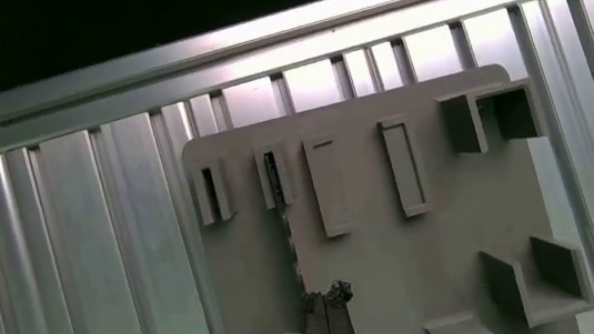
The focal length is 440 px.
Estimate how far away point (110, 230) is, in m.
0.268
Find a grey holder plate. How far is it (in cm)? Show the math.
Pixel: (395, 213)
Endpoints: (220, 303), (547, 222)
Span in pixels = √((547 − 220)² + (303 − 222)²) = 337 px
Real span ≈ 20.5 cm
Depth = focal length × real span ÷ span in pixels = 440 × 20.5 ÷ 337 = 26.8 cm
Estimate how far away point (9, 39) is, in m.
0.962
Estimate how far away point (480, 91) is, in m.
0.233
